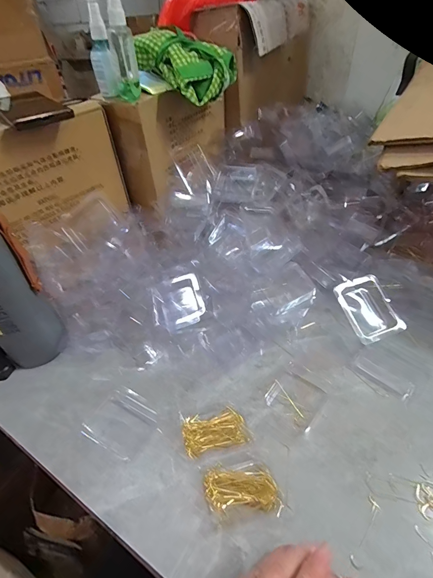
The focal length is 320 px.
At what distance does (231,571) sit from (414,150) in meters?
0.535

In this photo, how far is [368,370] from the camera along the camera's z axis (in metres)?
0.435

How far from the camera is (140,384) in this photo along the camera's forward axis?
43.5 cm

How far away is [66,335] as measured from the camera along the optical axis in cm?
47.7

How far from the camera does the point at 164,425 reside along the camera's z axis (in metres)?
0.391

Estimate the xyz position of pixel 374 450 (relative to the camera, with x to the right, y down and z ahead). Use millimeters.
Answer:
(176, 180, 356)

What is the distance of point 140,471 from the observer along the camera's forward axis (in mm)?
355

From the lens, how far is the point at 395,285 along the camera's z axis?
533 mm

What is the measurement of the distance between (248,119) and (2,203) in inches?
21.31

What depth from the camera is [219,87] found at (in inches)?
20.59

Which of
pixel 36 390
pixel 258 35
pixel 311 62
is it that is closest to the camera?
pixel 36 390

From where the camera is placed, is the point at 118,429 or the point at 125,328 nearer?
the point at 118,429

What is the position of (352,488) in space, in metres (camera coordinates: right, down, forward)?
(0.140, 0.205, 0.329)

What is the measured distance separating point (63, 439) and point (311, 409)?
0.308 metres

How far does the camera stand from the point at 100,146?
529 mm

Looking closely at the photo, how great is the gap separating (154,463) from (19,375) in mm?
250

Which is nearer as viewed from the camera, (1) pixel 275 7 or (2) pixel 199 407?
(2) pixel 199 407

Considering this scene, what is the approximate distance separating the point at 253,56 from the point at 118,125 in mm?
367

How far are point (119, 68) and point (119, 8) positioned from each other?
7.7 cm

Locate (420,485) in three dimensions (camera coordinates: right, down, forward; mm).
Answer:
(210, 202, 329)

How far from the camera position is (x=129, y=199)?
60.6cm

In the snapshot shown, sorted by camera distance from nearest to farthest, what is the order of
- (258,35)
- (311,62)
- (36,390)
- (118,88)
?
(36,390), (118,88), (258,35), (311,62)

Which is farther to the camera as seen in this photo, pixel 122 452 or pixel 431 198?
pixel 431 198
